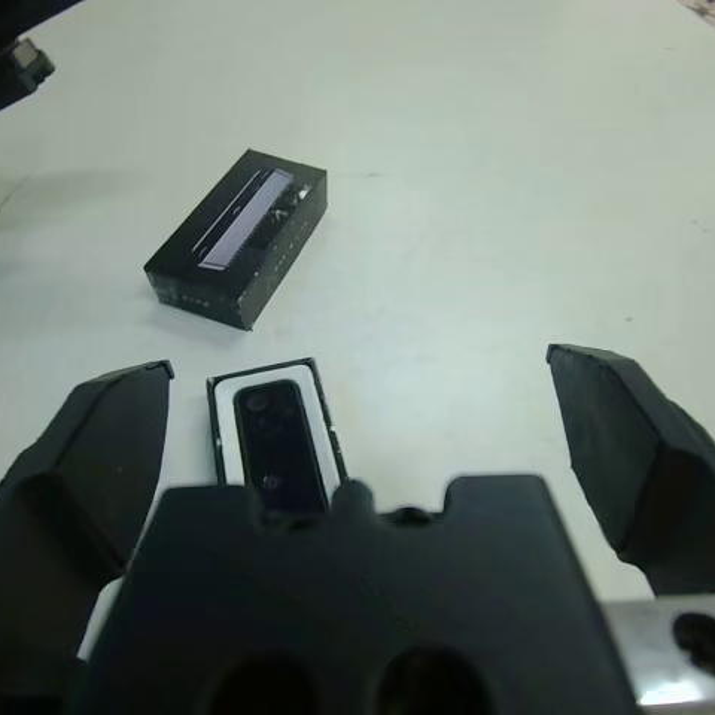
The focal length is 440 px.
### Estimate the camera's range to the box seen at (231, 253). (in inches)
~9.1 in

### Tell me how wide the box seen at (231, 253) is. (in inches)
~2.3 in

